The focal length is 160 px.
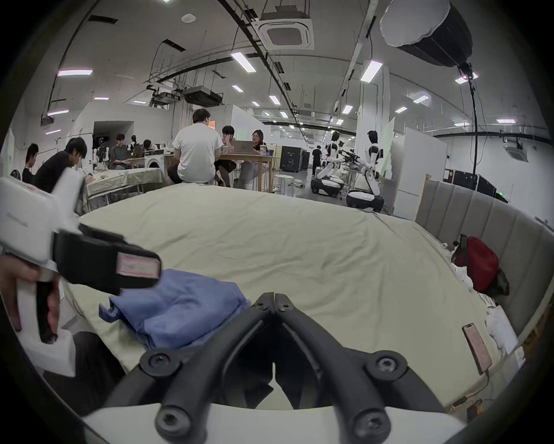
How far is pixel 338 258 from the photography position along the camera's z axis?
465 mm

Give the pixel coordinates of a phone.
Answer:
(475,346)

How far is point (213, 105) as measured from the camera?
224.30 inches

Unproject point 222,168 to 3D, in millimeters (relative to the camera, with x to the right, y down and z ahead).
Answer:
(-950, -929, 2644)

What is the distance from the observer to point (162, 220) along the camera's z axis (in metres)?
0.56

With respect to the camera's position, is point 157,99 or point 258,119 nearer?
point 157,99

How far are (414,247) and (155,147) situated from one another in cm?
479.1

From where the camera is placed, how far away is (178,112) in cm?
545.2

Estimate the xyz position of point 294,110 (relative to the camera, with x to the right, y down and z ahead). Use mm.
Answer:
(906, -5785, 7242)

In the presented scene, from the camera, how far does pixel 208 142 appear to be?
4.984 feet

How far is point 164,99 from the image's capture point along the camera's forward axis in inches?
178.24

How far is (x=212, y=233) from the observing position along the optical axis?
1.717 feet

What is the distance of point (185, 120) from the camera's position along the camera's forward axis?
5.85 meters

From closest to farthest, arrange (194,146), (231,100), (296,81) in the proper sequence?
(194,146) → (296,81) → (231,100)

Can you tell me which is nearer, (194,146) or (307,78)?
(194,146)

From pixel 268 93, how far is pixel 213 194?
24.631 ft

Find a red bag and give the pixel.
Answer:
(475, 263)

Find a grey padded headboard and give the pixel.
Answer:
[479, 216]

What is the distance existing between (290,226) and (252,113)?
8697 mm

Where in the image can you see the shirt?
(180,306)

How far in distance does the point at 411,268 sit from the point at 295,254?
1.353 feet
